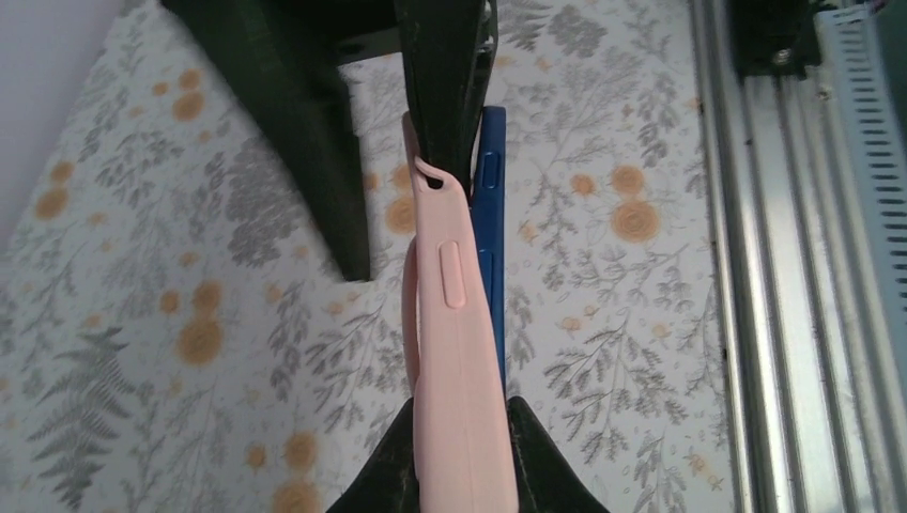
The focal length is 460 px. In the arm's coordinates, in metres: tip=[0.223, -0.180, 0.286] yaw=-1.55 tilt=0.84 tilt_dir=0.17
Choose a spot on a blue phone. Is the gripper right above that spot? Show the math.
Blue phone: pixel (490, 214)
Spot straight below the gripper: (464, 422)
Gap right in the image ~ 0.007 m
Gap up in the image ~ 0.044 m
Image right, in the arm's axes = (cos(yaw), sin(yaw)) = (cos(-1.55), sin(-1.55)) = (0.021, -1.000)
Image up, in the arm's axes = (-sin(yaw), cos(yaw)) = (1.000, 0.021)
Move = gap right * image right + gap up * image up = 0.007 * (0.021, -1.000) + 0.044 * (1.000, 0.021) = (0.044, -0.006) m
New position = tip + move = (0.223, -0.180) + (0.044, -0.006) = (0.267, -0.186) m
Distance to move = sqrt(0.044**2 + (-0.006)**2) = 0.044 m
Lined up (within 0.02 m)? 0.044 >= 0.02, so no
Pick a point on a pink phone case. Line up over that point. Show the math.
Pink phone case: pixel (455, 320)
Spot straight below the gripper: (464, 422)
Gap right in the image ~ 0.002 m
Gap up in the image ~ 0.015 m
Image right, in the arm's axes = (cos(yaw), sin(yaw)) = (cos(-1.55), sin(-1.55)) = (0.021, -1.000)
Image up, in the arm's axes = (-sin(yaw), cos(yaw)) = (1.000, 0.021)
Move = gap right * image right + gap up * image up = 0.002 * (0.021, -1.000) + 0.015 * (1.000, 0.021) = (0.015, -0.002) m
New position = tip + move = (0.223, -0.180) + (0.015, -0.002) = (0.238, -0.182) m
Distance to move = sqrt(0.015**2 + (-0.002)**2) = 0.015 m
Lined up to begin with (within 0.02 m)? 0.015 < 0.02, so yes
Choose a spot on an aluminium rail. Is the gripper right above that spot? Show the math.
Aluminium rail: pixel (769, 267)
Spot straight below the gripper: (464, 422)
Gap right in the image ~ 0.200 m
Gap up in the image ~ 0.125 m
Image right, in the arm's axes = (cos(yaw), sin(yaw)) = (cos(-1.55), sin(-1.55)) = (0.021, -1.000)
Image up, in the arm's axes = (-sin(yaw), cos(yaw)) = (1.000, 0.021)
Move = gap right * image right + gap up * image up = 0.200 * (0.021, -1.000) + 0.125 * (1.000, 0.021) = (0.129, -0.197) m
New position = tip + move = (0.223, -0.180) + (0.129, -0.197) = (0.352, -0.377) m
Distance to move = sqrt(0.129**2 + (-0.197)**2) = 0.235 m
Lined up (within 0.02 m)? 0.235 >= 0.02, so no
